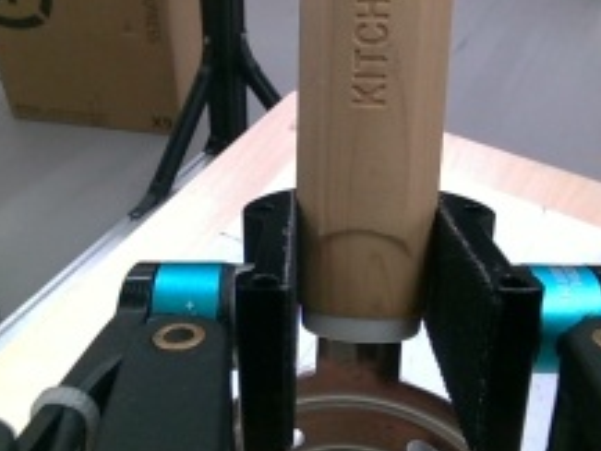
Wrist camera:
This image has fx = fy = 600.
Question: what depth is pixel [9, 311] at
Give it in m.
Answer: 1.25

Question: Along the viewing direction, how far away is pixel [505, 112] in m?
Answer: 1.86

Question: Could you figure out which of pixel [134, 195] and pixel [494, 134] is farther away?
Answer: pixel [494, 134]

